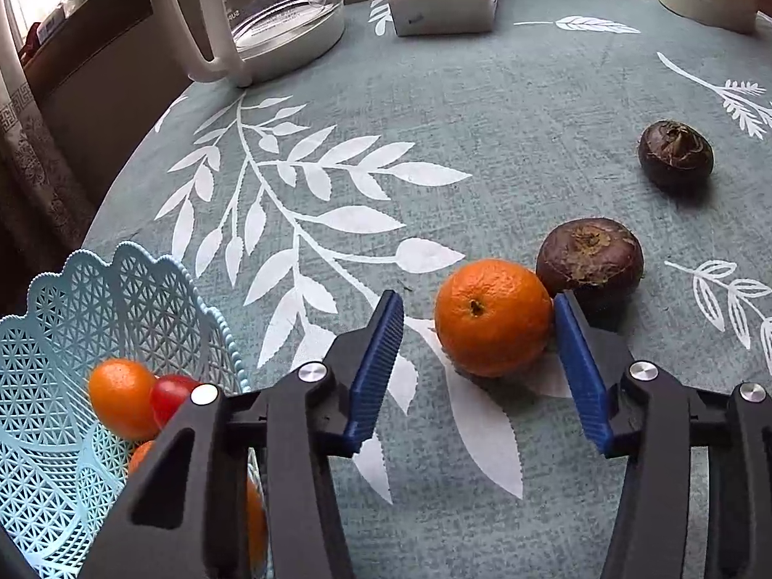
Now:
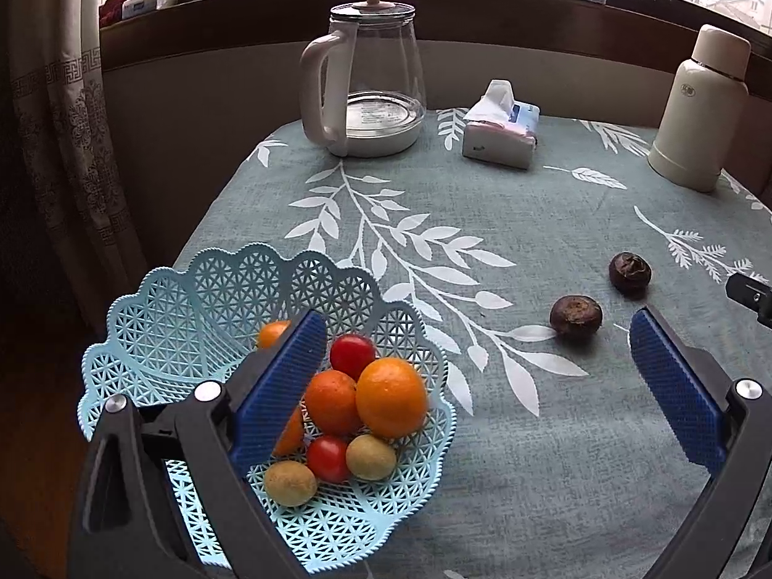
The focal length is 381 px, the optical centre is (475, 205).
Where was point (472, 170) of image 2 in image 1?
[408, 50]
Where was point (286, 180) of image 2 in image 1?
[175, 139]
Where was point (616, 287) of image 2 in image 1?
[658, 185]
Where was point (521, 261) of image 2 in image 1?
[480, 168]
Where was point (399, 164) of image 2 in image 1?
[313, 71]
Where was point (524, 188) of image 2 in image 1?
[483, 54]
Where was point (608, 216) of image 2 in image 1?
[620, 71]
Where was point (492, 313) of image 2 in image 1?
[424, 282]
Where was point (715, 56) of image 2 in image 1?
out of view
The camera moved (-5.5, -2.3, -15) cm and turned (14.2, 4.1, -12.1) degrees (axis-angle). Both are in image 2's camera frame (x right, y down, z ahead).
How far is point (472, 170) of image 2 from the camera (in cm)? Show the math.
Same point in image 1: (408, 50)
Lens distortion: too large to triangulate
Depth by eye ≈ 46.8 cm
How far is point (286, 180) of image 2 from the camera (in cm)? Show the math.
Same point in image 1: (175, 139)
Lens distortion: too large to triangulate
Depth by eye ≈ 39.5 cm
